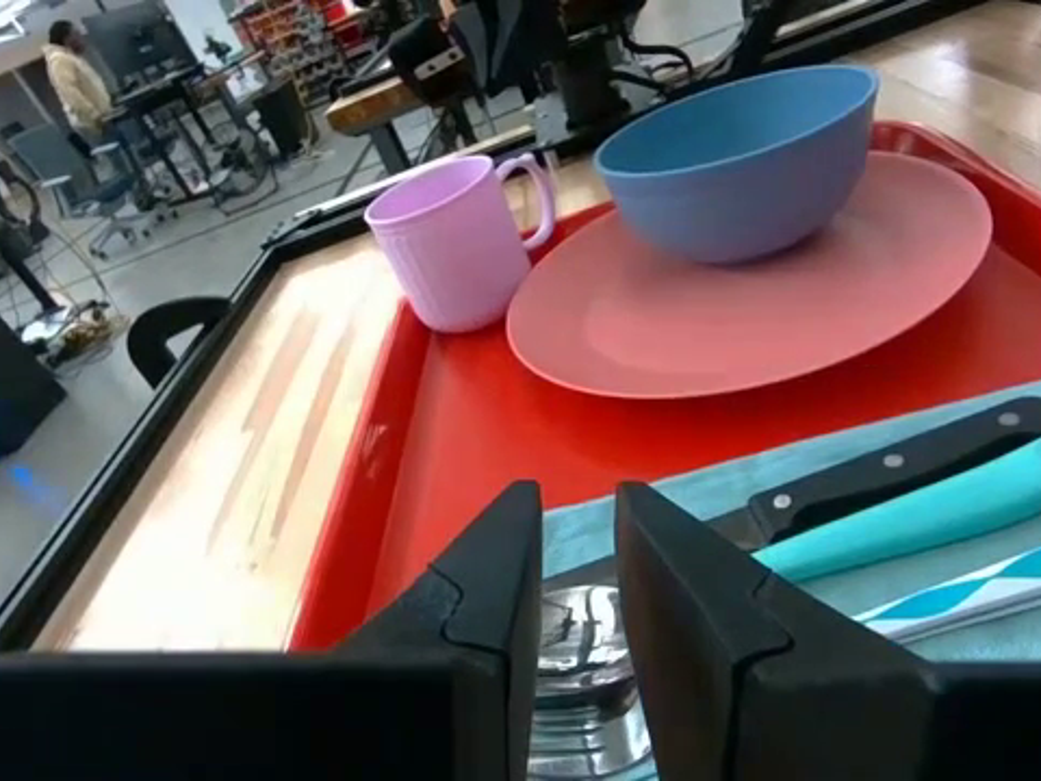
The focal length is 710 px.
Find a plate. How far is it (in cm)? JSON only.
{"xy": [640, 324], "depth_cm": 39.0}
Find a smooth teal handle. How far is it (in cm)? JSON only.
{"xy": [1003, 491], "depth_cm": 22.2}
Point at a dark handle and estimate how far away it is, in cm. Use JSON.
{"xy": [931, 456], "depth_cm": 24.2}
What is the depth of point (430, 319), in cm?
46.2
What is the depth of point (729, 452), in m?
0.295
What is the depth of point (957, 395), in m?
0.275
